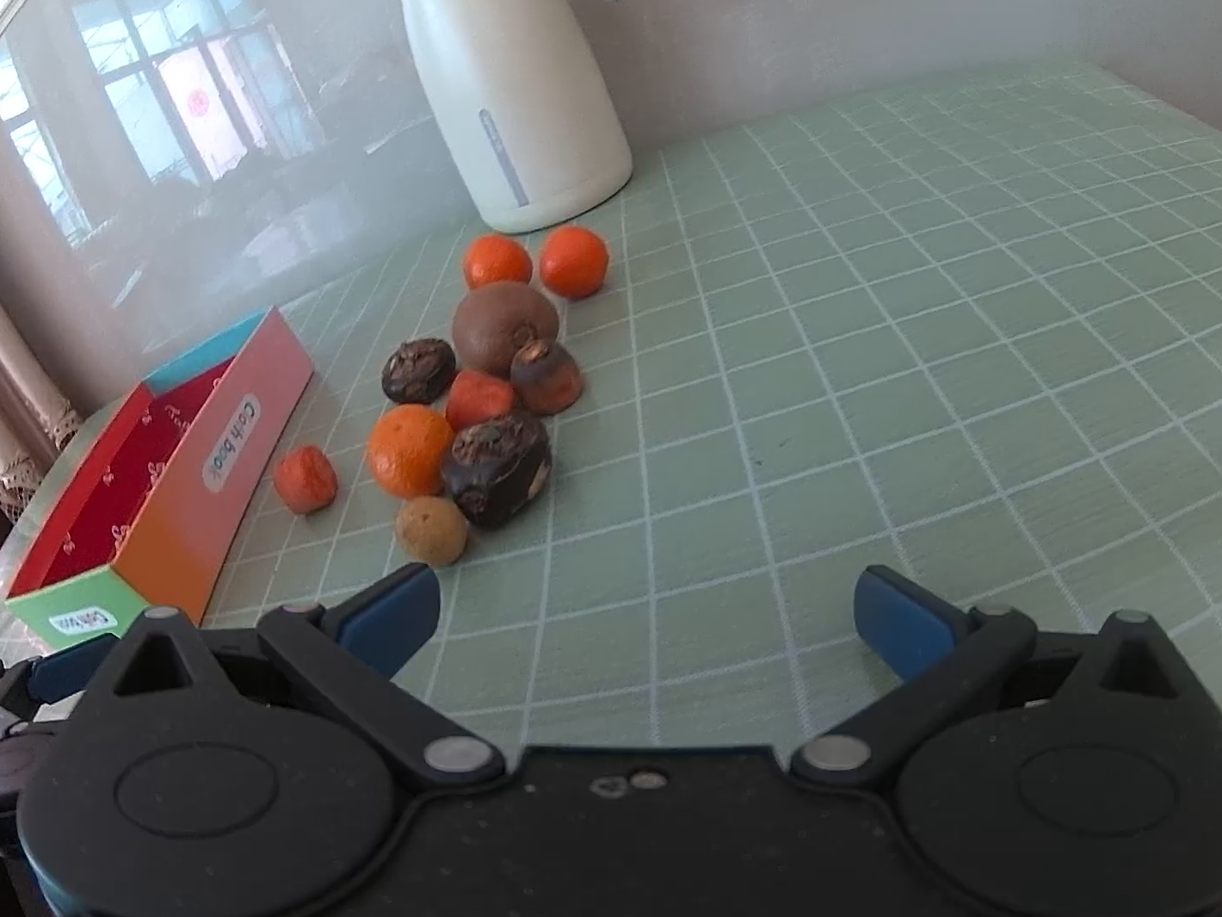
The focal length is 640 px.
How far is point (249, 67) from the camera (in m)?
0.454
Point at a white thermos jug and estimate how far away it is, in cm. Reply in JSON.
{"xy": [514, 84], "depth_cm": 38.8}
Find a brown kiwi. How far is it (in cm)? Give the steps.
Pixel: (499, 317)
Opposite edges: (459, 357), (540, 293)
Size in pixels = √((540 - 459)² + (357 - 293)²) = 103 px
Actual size ≈ 5.0 cm
Distance = focal length × actual size / size in pixels = 640 × 5.0 / 103 = 31.1 cm
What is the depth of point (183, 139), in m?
0.486
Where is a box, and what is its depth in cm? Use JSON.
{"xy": [140, 527], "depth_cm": 23.6}
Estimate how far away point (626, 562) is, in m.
0.207
